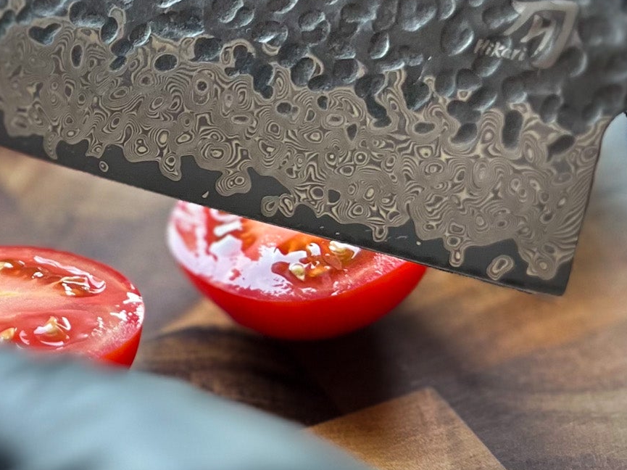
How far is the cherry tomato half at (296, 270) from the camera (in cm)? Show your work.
Edge pixels: (166, 228), (411, 291)
Actual span ≈ 4.4 cm
Apparent span = sqrt((411 - 166)^2 + (291 - 228)^2) = 253 px
Focal length ≈ 2300 px
Depth = focal length * actual span / apparent span = 2300 * 4.4 / 253 = 40.0 cm
